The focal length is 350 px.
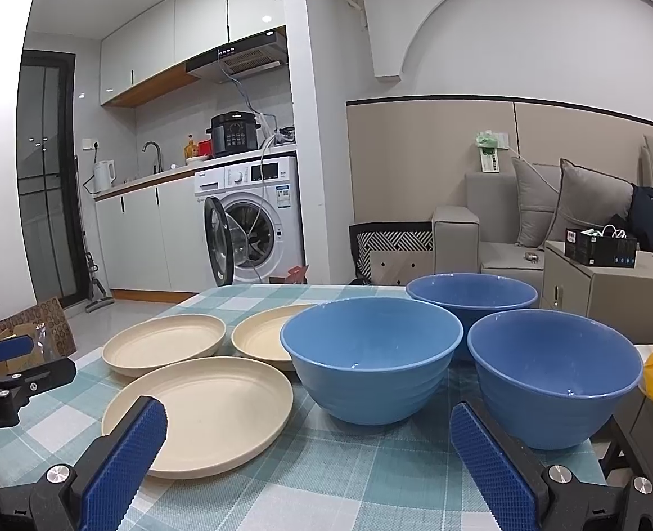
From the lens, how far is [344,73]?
77.10 inches

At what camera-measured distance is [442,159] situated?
6.242 ft

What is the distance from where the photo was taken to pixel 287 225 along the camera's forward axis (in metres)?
1.710

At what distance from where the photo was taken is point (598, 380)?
23.9 centimetres

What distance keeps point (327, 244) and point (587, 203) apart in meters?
1.274

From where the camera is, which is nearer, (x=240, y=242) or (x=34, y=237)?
(x=240, y=242)

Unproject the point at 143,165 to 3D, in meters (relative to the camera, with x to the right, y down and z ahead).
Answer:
(-1.609, -0.932, 2.690)

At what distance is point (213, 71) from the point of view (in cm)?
203.0

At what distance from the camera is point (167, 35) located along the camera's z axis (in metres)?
1.890

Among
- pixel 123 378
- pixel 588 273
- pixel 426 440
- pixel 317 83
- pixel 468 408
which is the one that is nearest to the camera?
pixel 468 408

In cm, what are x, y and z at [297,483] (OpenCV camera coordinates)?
(-2.1, 16.6, 22.7)

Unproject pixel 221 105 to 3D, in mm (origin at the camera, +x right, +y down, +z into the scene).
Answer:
(-767, -1223, 2325)

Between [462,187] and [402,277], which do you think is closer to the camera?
[462,187]

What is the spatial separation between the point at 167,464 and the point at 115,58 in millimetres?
3094

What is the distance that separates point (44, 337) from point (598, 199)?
104.96 inches

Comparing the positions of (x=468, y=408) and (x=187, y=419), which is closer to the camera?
(x=468, y=408)

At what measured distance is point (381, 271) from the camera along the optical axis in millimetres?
2176

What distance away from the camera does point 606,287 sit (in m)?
0.582

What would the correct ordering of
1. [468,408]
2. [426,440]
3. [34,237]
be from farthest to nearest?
[34,237] > [426,440] > [468,408]

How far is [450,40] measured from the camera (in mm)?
1717

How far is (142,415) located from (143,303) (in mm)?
2581

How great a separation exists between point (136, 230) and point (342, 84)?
170.3 cm

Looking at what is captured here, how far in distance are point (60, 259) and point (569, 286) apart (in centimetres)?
294.0
